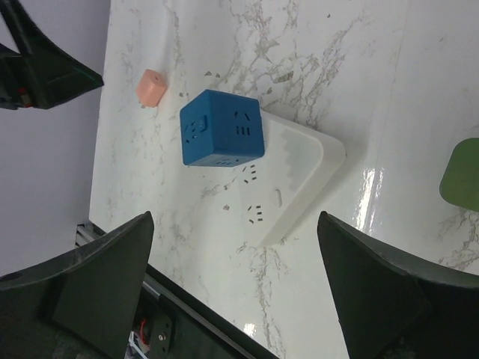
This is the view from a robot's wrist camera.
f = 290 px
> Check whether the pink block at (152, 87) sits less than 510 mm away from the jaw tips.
Yes
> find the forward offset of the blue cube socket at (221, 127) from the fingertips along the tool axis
4.8 in
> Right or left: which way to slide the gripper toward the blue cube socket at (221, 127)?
Left
